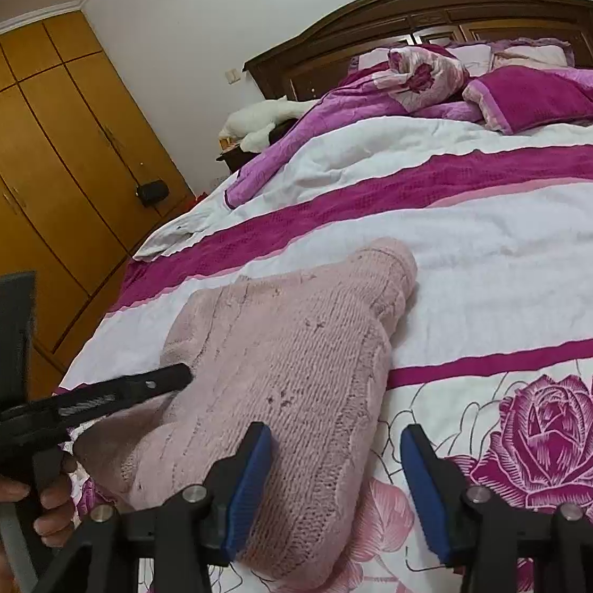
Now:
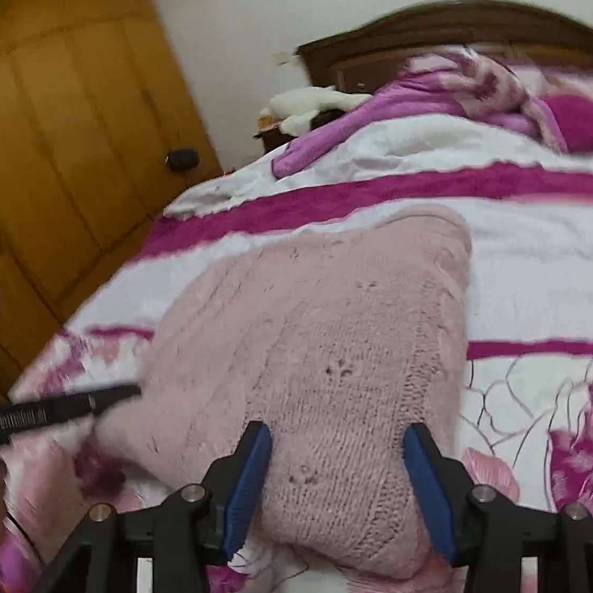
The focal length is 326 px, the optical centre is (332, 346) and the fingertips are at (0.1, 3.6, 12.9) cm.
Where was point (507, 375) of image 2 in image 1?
[415, 402]
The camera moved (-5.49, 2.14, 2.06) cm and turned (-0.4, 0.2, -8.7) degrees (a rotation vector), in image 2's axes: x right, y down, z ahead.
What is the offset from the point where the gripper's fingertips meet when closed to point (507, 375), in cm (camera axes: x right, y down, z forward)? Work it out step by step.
Same point in image 1: (415, 402)
Lens distortion: too large to triangulate
Estimated depth ≈ 15.4 cm
Right of the camera ≈ 9.2 cm
Down from the camera ≈ 1.5 cm
Offset = (right, down, depth) - fingertips = (9.2, 1.5, 15.4) - (0.1, 3.6, 12.9) = (9.1, -2.1, 2.5) cm
Between the fingers? no
